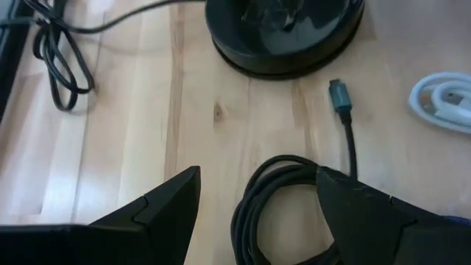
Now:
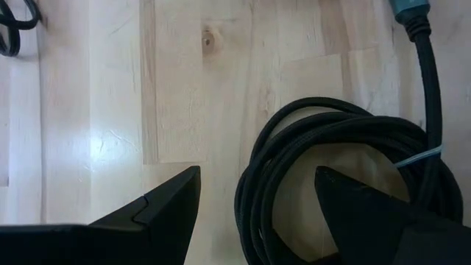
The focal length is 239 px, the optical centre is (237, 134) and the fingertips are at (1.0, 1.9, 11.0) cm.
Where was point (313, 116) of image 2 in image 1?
[285, 166]
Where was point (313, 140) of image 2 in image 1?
[286, 181]
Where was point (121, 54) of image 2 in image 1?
[154, 117]
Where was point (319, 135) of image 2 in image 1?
[290, 177]
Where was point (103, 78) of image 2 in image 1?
[137, 133]
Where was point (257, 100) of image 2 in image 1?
[249, 155]
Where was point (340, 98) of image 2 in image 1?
[304, 156]
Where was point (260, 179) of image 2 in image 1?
[250, 208]
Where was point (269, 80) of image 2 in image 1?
[258, 142]
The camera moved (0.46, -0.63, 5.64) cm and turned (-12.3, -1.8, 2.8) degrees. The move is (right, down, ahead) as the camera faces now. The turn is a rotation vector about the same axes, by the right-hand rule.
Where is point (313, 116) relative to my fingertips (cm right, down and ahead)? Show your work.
Match in image 1: (285, 166)
Lens distortion: small
Without the rotation = (285, 166) rotated by (12.3, 1.8, -2.8) degrees = (293, 112)
Disparity in x = 293 - 313 = -20 px
Pixels from centre = 293 - 237 = 56 px
Depth = (focal length * move right - pixels from centre * move ahead) / disparity = (239 * 0.46 - 56 * 5.64) / (-20) = (109.94 - 315.84) / (-20) = -205.9 / (-20) = 10.3 cm
Right of the camera = (x - centre x) * depth / focal length = (313 - 237) * 10.3 / 239 = 3.3 cm
Down from the camera = (y - centre y) * depth / focal length = (116 - 134) * 10.3 / 239 = -0.8 cm
Offset = (right, down, depth) - fingertips = (3.3, -0.8, 10.3) - (1.0, 1.9, 11.0) = (2.3, -2.7, -0.7) cm
Between the fingers? no
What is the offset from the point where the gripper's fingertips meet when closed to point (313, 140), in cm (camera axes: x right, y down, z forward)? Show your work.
Match in image 1: (286, 181)
Lens distortion: small
Without the rotation = (286, 181) rotated by (12.3, 1.8, -2.8) degrees = (294, 127)
Disparity in x = 294 - 313 = -19 px
Pixels from centre = 294 - 237 = 57 px
Depth = (focal length * move right - pixels from centre * move ahead) / disparity = (239 * 0.46 - 57 * 5.64) / (-19) = (109.94 - 321.48) / (-19) = -211.54 / (-19) = 11.1 cm
Right of the camera = (x - centre x) * depth / focal length = (313 - 237) * 11.1 / 239 = 3.5 cm
Down from the camera = (y - centre y) * depth / focal length = (140 - 134) * 11.1 / 239 = 0.3 cm
Offset = (right, down, depth) - fingertips = (3.5, 0.3, 11.1) - (1.0, 1.9, 11.0) = (2.5, -1.6, 0.1) cm
Between the fingers? maybe
